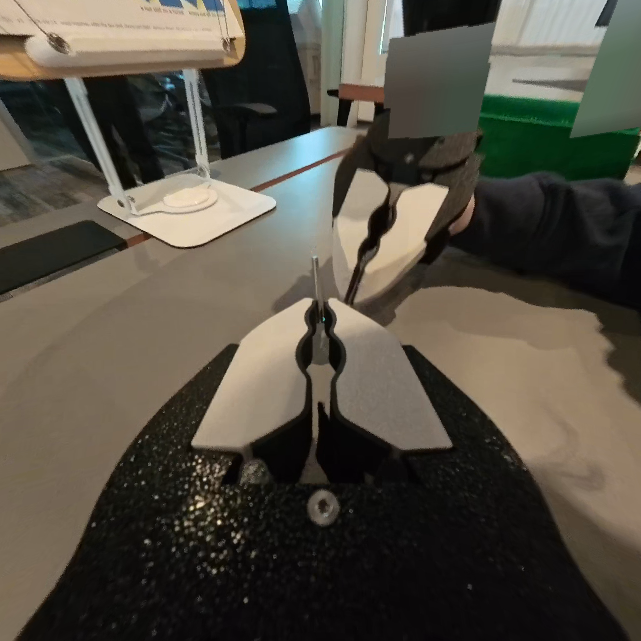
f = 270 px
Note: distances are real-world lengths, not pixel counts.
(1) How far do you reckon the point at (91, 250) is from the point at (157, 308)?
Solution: 15.1 centimeters.
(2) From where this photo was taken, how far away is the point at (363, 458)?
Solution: 7.1 centimeters.
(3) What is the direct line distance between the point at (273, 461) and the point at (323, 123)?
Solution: 474.2 centimeters.
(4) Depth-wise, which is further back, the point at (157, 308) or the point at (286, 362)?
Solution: The point at (157, 308).
